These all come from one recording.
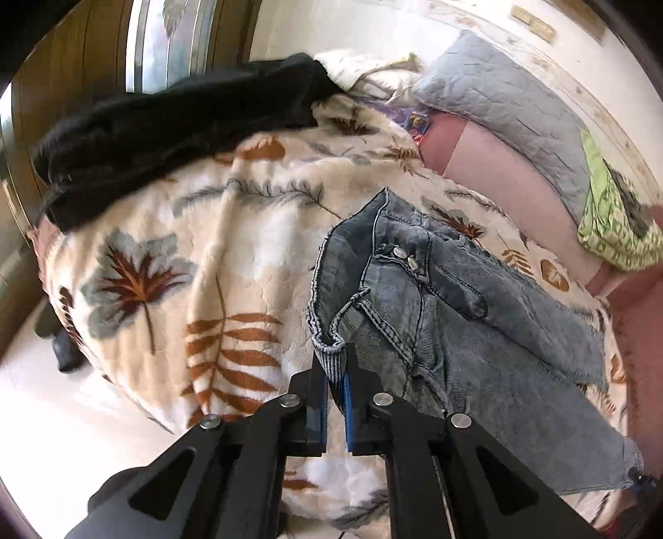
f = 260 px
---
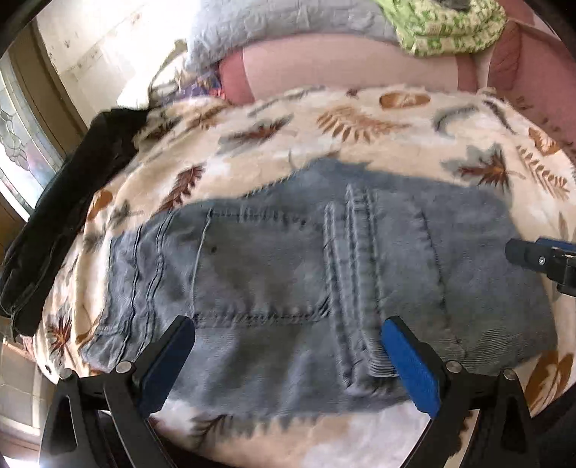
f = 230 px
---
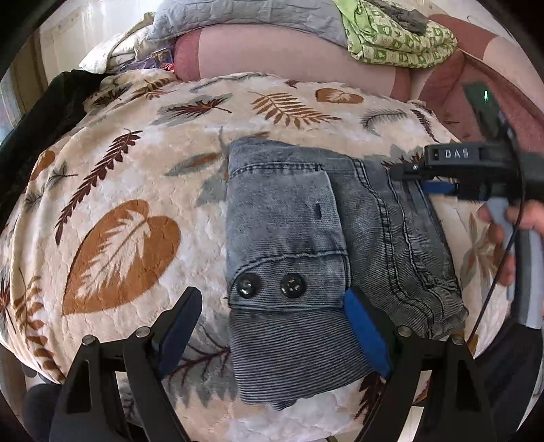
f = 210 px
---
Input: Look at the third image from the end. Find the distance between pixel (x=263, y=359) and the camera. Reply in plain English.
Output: 0.182 metres from the camera.
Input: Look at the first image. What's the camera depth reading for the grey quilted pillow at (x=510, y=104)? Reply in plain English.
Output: The camera is 0.403 metres from the grey quilted pillow at (x=510, y=104).
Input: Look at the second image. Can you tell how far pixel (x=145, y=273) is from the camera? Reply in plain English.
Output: 0.184 metres from the camera.
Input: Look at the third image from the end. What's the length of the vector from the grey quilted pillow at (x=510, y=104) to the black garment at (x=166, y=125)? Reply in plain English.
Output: It comes to 0.753 metres.
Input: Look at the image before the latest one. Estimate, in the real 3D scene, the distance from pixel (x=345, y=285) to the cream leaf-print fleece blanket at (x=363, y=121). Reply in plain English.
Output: Roughly 0.313 metres.
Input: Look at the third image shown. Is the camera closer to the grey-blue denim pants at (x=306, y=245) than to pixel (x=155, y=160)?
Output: yes
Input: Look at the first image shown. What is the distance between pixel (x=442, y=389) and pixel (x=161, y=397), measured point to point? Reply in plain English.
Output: Somewhere around 0.227 metres.
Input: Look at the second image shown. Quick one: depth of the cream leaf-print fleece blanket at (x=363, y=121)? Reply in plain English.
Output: 0.349 metres, roughly.
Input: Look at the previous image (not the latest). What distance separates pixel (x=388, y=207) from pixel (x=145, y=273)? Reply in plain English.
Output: 0.229 metres
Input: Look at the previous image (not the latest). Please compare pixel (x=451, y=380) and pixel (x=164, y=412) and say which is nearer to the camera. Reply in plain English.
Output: Pixel (x=451, y=380), it seems.
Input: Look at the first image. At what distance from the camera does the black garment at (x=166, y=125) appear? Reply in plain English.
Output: The camera is 0.256 metres from the black garment at (x=166, y=125).
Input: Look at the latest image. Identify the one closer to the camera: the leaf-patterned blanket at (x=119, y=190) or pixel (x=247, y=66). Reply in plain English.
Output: The leaf-patterned blanket at (x=119, y=190) is in front.
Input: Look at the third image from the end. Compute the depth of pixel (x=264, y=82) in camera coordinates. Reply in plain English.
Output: Approximately 0.343 metres.
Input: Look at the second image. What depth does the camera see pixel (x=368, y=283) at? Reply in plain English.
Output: Close to 0.146 metres.
